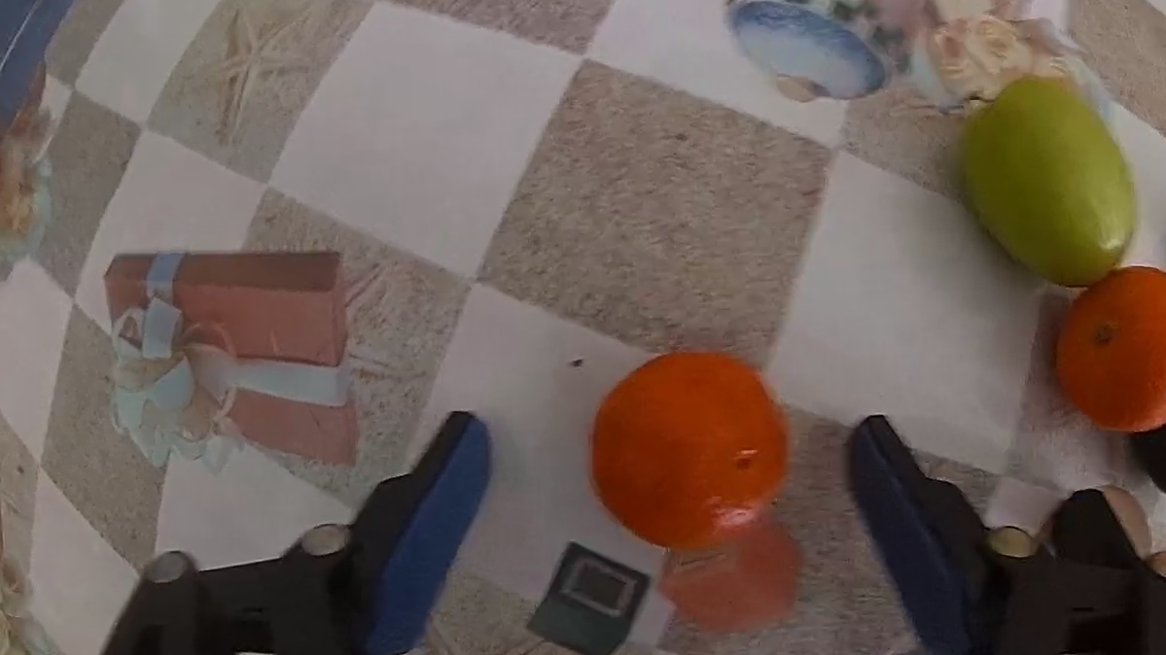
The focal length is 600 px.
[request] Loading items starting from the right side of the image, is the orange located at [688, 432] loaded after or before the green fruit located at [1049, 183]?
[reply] after
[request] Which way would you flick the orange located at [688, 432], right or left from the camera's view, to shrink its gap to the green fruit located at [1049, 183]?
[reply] right
